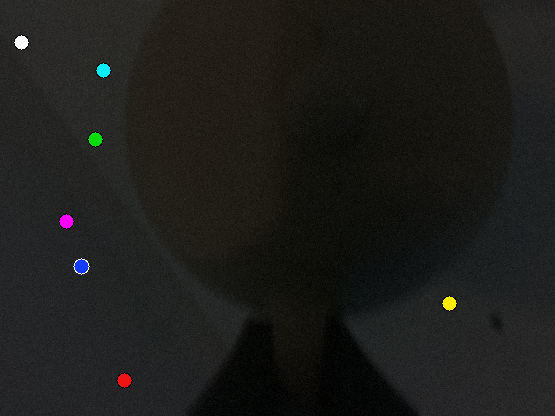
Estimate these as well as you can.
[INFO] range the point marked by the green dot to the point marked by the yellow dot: 243 mm
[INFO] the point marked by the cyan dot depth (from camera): 307 mm
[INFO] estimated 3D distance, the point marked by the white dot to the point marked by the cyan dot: 78 mm
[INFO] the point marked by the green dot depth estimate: 351 mm
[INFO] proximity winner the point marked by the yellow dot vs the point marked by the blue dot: The point marked by the yellow dot
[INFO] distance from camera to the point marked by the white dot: 342 mm
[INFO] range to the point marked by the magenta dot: 368 mm
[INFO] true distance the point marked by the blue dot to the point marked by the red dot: 88 mm
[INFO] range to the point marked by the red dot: 383 mm
